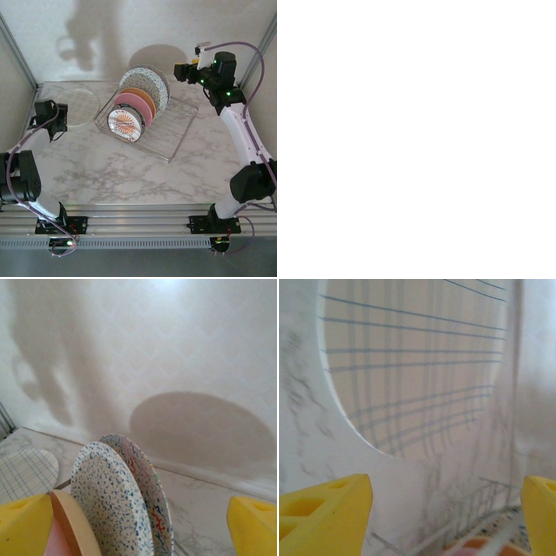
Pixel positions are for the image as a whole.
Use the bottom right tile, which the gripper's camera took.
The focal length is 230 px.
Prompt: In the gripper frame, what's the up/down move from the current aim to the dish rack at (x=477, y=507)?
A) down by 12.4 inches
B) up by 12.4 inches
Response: A

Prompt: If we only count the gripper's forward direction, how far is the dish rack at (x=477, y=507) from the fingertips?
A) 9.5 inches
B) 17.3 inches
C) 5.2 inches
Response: A

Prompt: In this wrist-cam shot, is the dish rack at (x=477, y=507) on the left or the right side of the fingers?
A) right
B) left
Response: A

